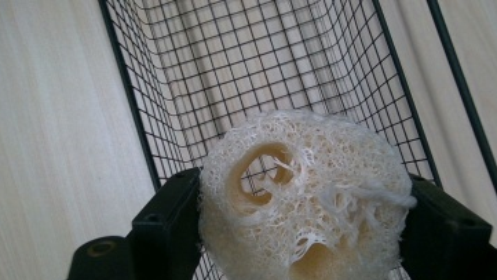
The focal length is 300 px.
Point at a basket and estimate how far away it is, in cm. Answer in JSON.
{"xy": [223, 61], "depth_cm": 24.3}
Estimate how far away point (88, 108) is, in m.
0.241
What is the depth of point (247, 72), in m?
0.243
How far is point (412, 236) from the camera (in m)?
0.078
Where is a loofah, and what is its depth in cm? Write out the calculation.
Location: (300, 239)
Edge pixels: (201, 183), (398, 239)
Size in pixels = sqrt((398 - 201)^2 + (239 - 183)^2) = 205 px
Real size ≈ 5.3 cm
Depth = focal length * real size / size in pixels = 300 * 5.3 / 205 = 7.8 cm
